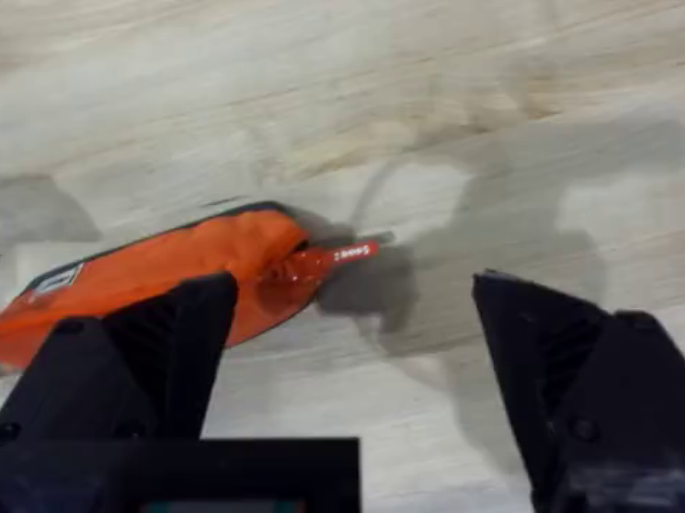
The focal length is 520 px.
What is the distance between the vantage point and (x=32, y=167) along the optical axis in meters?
0.401

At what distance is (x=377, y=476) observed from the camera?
1.210 ft

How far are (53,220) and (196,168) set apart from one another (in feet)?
0.400

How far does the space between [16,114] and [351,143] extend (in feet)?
0.855

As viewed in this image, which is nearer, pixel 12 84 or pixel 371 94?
pixel 371 94

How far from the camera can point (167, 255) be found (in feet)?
1.031

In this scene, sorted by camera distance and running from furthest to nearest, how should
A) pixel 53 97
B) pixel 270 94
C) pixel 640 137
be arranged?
pixel 53 97
pixel 270 94
pixel 640 137

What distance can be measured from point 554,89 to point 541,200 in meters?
0.072

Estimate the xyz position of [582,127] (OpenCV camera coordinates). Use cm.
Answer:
(15.4, -8.3, 33.0)

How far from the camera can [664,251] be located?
0.327 metres

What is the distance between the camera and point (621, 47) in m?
0.323

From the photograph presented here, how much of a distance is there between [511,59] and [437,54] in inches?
1.88

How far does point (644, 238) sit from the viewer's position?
0.328 metres

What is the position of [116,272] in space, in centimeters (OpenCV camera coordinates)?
(-13.6, 1.0, 31.8)

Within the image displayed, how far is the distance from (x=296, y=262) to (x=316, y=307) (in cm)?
6.9

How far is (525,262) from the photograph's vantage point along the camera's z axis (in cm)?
34.2

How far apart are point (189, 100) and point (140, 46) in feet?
0.180

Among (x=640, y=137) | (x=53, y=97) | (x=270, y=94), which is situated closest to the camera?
(x=640, y=137)

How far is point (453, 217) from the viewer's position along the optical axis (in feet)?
1.142

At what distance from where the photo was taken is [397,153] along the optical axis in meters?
0.352

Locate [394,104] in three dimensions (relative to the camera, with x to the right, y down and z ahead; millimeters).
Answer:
(35, -103, 350)

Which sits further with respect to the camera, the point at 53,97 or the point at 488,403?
the point at 53,97

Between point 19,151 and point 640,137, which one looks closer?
point 640,137
